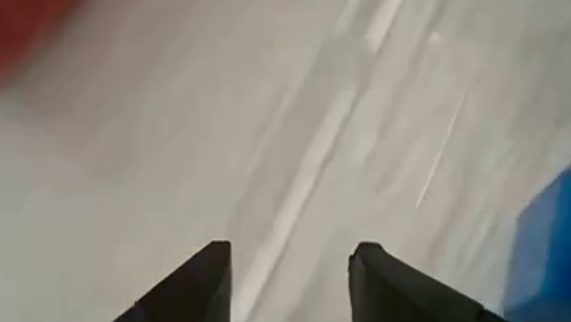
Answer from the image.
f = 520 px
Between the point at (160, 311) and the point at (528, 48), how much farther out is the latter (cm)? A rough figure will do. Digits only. 12
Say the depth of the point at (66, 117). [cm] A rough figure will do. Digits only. 20
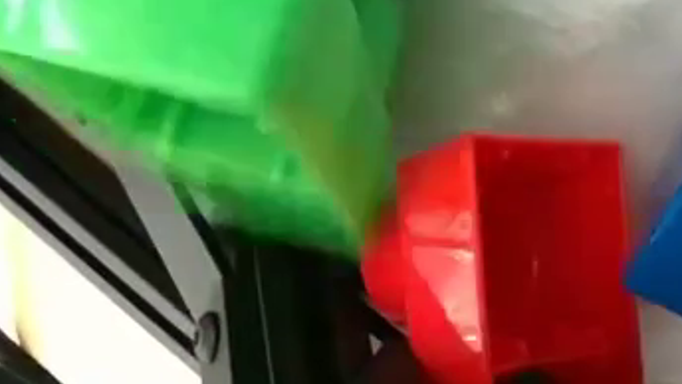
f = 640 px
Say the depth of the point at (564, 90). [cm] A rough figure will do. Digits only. 11
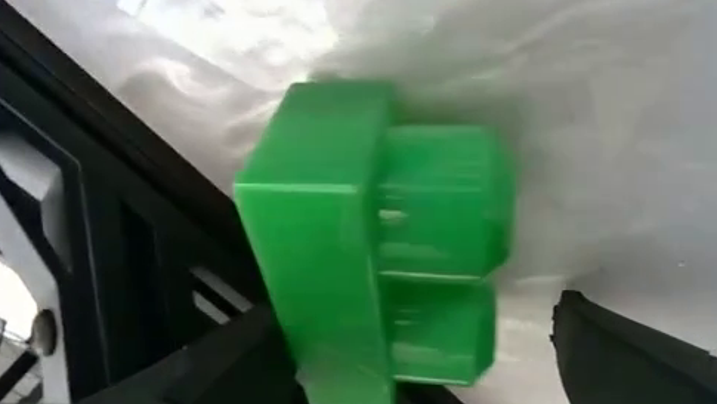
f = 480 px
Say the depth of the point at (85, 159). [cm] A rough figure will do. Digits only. 10
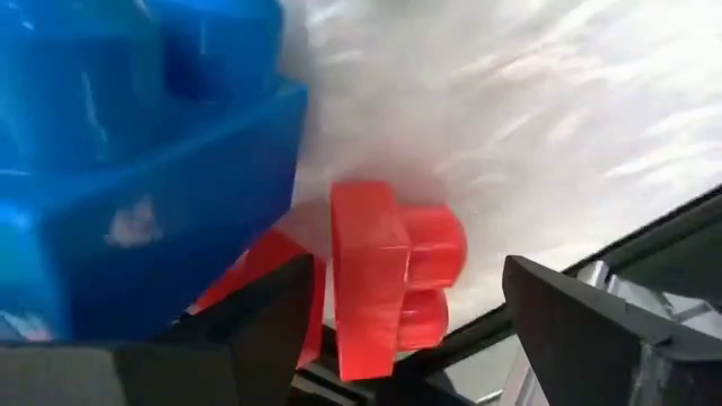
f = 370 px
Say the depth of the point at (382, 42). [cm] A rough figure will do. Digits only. 9
